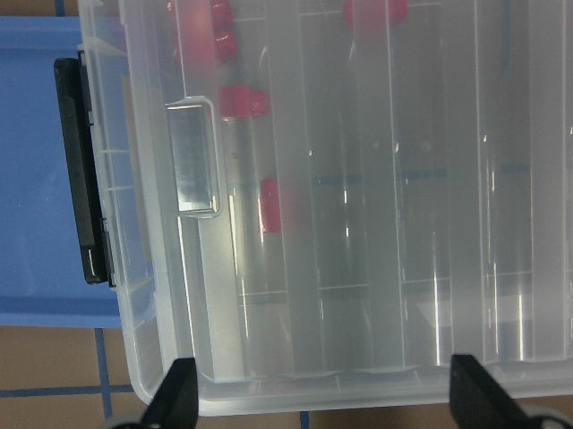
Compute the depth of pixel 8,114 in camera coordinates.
Around 18.3in.
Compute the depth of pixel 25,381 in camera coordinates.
Around 19.8in.
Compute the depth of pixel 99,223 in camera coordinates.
Around 13.2in.
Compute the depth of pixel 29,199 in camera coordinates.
Around 18.7in.
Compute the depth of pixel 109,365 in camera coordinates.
Around 19.7in.
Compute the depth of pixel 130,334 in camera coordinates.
Around 12.5in.
